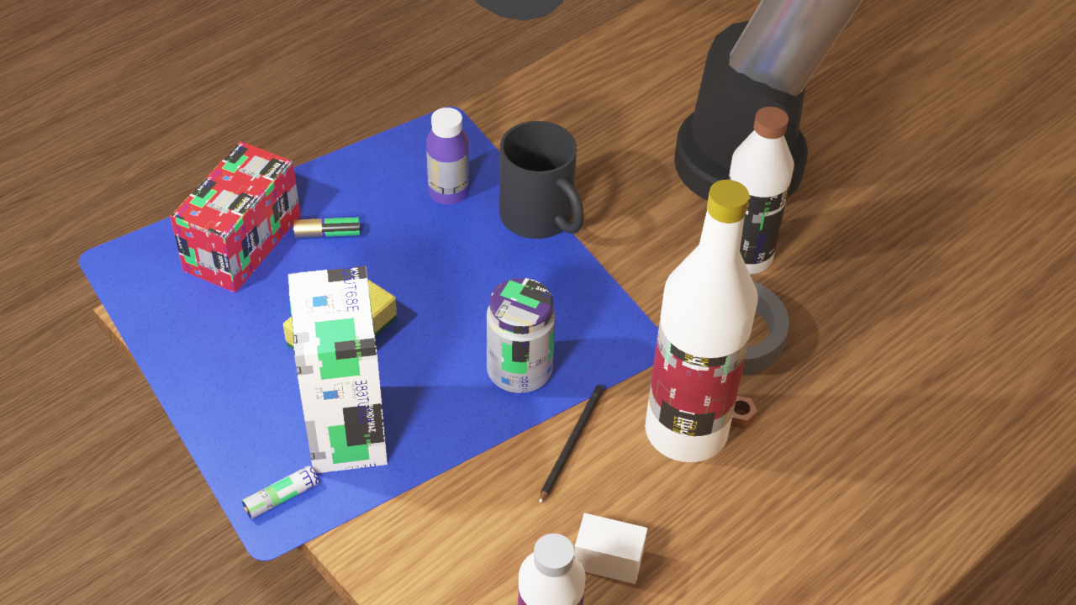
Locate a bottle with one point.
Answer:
[704,336]

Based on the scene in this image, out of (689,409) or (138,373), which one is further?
(138,373)

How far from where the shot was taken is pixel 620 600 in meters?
1.19

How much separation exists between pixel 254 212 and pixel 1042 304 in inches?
30.61

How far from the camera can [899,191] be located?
1.51 m

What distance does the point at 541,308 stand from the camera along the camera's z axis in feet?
4.13

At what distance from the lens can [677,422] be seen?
4.069ft

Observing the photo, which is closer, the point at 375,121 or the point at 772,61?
the point at 772,61

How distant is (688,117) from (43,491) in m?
1.14

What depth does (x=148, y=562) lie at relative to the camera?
6.574 ft

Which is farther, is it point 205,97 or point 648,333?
point 205,97

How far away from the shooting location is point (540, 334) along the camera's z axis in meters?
1.26

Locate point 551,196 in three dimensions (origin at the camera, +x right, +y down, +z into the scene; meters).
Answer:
(0.014, -0.105, 1.410)

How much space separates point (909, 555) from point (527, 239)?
488 mm

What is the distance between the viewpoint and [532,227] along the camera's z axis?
1440 mm

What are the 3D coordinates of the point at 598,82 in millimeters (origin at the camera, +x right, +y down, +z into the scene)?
(69, -248, 1615)

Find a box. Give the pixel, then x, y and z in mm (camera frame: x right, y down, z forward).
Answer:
(236,216), at (-285, -81, 1352)

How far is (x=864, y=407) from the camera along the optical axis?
1325 millimetres

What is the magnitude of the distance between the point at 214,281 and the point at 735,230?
55.9 centimetres
